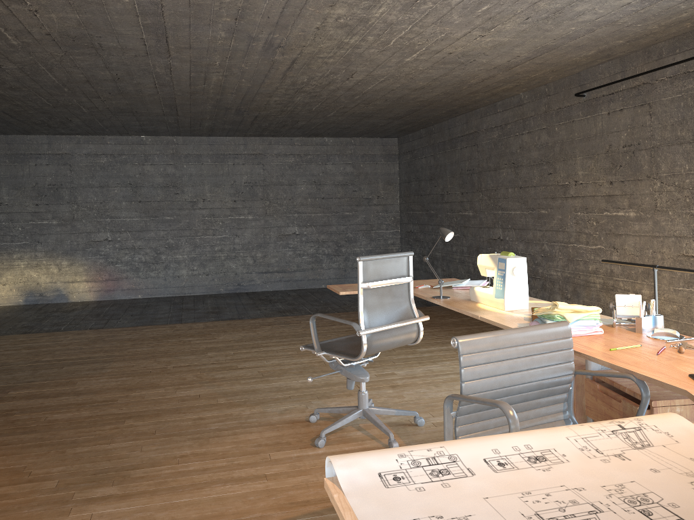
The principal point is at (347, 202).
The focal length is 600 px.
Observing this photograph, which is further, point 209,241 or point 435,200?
point 209,241

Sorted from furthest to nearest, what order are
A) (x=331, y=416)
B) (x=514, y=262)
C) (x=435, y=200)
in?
(x=435, y=200)
(x=331, y=416)
(x=514, y=262)

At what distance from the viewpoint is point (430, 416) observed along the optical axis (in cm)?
360

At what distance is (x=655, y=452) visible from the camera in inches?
49.4

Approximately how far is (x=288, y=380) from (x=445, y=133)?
17.0 feet

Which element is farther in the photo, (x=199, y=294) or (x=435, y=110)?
(x=199, y=294)

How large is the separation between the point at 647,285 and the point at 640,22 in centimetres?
210

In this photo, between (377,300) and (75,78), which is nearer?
(377,300)

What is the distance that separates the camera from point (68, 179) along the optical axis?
9313mm

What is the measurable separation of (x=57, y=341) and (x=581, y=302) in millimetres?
5177

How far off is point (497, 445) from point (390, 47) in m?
3.80

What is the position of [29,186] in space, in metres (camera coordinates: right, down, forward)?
(-4.87, -0.24, 9.18)

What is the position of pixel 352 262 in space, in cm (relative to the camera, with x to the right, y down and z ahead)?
(9, 106, 1045)

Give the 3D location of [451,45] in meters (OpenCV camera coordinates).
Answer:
(0.81, -1.21, 4.63)

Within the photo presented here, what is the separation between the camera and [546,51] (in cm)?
490

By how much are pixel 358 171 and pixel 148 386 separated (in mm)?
6617

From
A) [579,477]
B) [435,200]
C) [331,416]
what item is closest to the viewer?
[579,477]

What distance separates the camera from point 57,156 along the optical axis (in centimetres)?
928

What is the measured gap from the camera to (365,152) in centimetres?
1054

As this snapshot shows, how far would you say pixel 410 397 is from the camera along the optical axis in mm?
3987

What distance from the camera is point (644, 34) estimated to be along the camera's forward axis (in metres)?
4.45

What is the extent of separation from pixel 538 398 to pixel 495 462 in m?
0.87

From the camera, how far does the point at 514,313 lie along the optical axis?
9.58 feet
